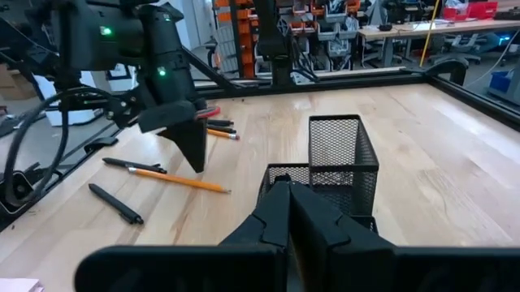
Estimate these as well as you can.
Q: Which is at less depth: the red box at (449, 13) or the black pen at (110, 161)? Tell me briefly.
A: The closer one is the black pen.
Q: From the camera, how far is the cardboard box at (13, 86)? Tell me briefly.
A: Roughly 357.9 cm.
